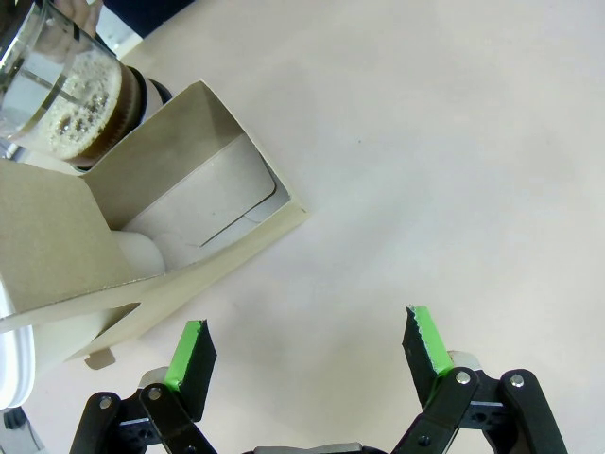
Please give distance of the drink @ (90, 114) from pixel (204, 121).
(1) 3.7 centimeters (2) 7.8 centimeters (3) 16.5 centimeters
2
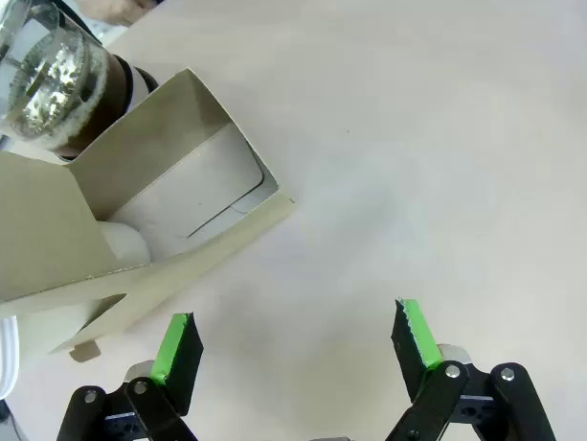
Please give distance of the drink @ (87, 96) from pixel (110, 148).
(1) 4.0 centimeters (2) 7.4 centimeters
1
